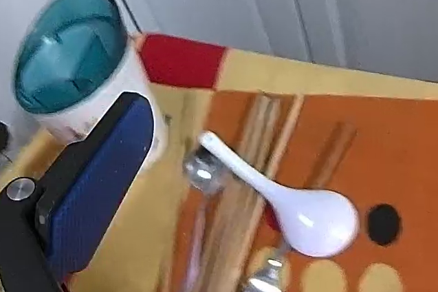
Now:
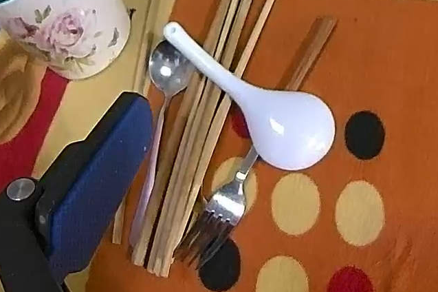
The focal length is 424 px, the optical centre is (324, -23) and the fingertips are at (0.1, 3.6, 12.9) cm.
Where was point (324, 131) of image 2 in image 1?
[347, 223]
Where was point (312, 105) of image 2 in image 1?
[336, 200]
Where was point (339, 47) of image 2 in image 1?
[359, 148]
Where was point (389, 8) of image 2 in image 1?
[403, 110]
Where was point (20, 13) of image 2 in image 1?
[70, 123]
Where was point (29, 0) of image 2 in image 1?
[80, 112]
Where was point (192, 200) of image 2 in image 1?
[232, 285]
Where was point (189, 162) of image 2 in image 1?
[228, 251]
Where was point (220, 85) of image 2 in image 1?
[253, 185]
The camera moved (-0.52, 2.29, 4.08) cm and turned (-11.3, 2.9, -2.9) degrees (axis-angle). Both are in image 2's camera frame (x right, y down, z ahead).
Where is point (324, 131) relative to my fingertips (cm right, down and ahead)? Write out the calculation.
Same point in image 1: (347, 223)
Lens distortion: too large to triangulate
Estimated depth ≈ 26.2 cm
Right of the camera ≈ 0.0 cm
Down from the camera ≈ 10.0 cm
From the fingertips = (right, down, depth) - fingertips = (0.0, 10.0, 26.2) - (0.1, 3.6, 12.9) = (-0.1, 6.4, 13.3) cm
If I closed now, would that point be between the fingertips? no
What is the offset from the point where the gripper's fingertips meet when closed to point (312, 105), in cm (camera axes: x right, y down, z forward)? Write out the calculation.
Same point in image 1: (336, 200)
Lens distortion: too large to triangulate
Estimated depth ≈ 27.2 cm
Right of the camera ≈ -0.8 cm
Down from the camera ≈ 8.4 cm
From the fingertips = (right, down, depth) - fingertips = (-0.8, 8.4, 27.2) - (0.1, 3.6, 12.9) = (-0.9, 4.8, 14.3) cm
If I closed now, would that point be between the fingertips? no
